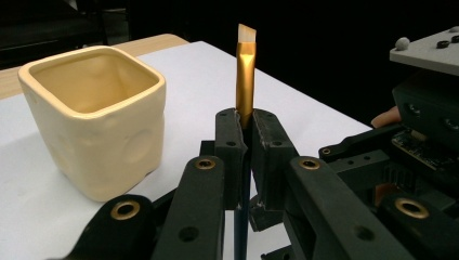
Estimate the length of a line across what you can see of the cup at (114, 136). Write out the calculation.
Actual span ~ 12.8 cm
Edges: (79, 50), (134, 184)
Span in the image = sqrt((134 - 79)**2 + (184 - 50)**2) = 145 px
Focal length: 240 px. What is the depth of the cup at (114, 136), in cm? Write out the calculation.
Distance = focal length * actual span / span in the image = 240 * 12.8 / 145 = 21.2 cm
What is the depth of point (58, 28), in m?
0.858
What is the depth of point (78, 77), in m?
0.206
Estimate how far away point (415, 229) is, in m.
0.050
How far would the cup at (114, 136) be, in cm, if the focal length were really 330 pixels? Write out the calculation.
Distance = focal length * actual span / span in the image = 330 * 12.8 / 145 = 29.1 cm
